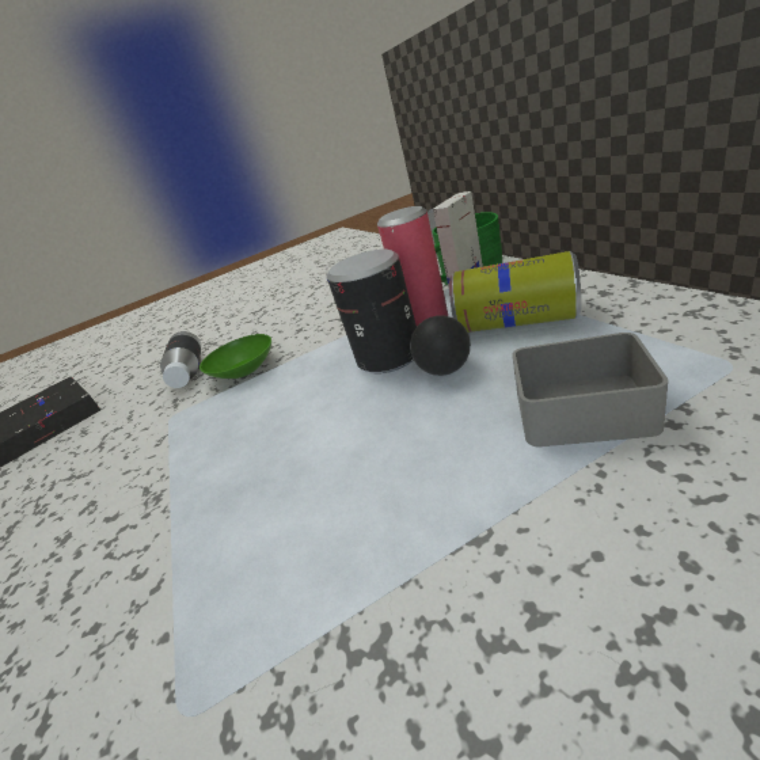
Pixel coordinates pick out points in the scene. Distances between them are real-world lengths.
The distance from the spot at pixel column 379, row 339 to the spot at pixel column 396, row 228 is 11.2 centimeters.
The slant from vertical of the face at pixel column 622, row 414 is 0 deg.
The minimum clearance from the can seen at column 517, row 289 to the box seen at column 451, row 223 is 1.9 centimeters.
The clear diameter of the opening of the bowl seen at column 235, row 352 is 9.1 centimeters.
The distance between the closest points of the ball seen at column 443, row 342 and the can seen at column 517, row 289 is 2.2 centimeters.
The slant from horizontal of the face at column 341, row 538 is 0 deg.
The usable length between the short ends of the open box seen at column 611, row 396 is 8.4 centimeters.
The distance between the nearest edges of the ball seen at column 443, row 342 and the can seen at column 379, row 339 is 1.3 centimeters.
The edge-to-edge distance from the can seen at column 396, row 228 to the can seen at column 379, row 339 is 0.5 centimeters.
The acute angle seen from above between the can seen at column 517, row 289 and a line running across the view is 14 deg.
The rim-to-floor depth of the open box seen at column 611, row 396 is 3.7 centimeters.
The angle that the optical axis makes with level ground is 30 deg.
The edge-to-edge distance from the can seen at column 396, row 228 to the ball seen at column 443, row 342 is 5.0 centimeters.
